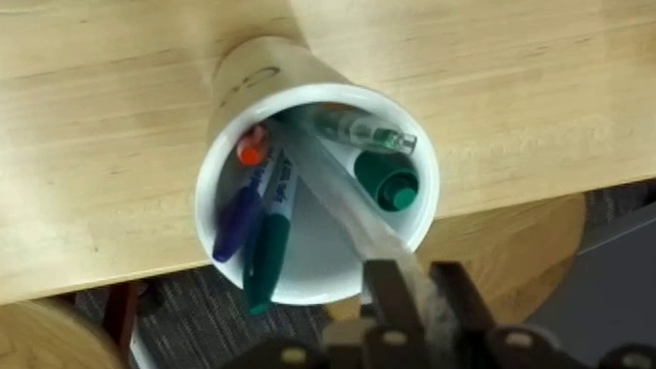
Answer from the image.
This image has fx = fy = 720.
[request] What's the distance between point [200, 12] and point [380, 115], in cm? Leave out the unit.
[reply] 14.5
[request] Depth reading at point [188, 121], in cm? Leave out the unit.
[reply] 38.0
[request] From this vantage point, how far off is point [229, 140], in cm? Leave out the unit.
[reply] 24.2
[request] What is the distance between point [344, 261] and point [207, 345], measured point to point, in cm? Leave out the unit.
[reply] 137.1
